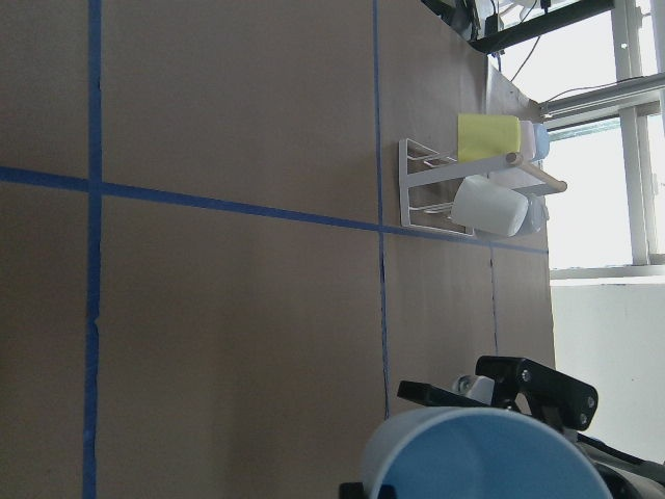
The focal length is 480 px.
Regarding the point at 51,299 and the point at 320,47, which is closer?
the point at 51,299

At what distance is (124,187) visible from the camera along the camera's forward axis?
38.9 centimetres

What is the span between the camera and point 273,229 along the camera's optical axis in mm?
514

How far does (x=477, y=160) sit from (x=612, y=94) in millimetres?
786

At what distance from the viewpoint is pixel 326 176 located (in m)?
0.589

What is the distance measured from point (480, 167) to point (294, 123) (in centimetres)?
25.8

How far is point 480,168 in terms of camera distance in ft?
2.103

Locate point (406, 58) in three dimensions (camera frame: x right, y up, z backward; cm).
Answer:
(11.6, 30.6, -76.3)

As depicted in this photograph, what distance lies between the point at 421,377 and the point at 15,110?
1.989ft

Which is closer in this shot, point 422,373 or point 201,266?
point 201,266

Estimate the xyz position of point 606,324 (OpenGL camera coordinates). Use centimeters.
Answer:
(129.0, -34.2, -227.7)

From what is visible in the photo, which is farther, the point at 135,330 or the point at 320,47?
the point at 320,47

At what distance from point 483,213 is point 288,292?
0.290m

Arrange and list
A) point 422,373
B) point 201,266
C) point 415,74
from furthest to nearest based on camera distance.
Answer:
1. point 415,74
2. point 422,373
3. point 201,266

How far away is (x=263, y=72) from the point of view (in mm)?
518

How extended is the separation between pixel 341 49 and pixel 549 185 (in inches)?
14.62

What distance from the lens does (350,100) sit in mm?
638

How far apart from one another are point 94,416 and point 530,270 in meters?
1.041

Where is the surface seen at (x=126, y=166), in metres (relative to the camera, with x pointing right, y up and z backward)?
(-0.167, 0.069, -0.391)

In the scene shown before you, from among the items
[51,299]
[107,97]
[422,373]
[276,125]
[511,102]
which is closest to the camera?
[51,299]

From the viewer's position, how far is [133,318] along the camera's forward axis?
38.7cm

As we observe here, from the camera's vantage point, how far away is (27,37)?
1.116ft

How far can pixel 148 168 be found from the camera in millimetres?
406
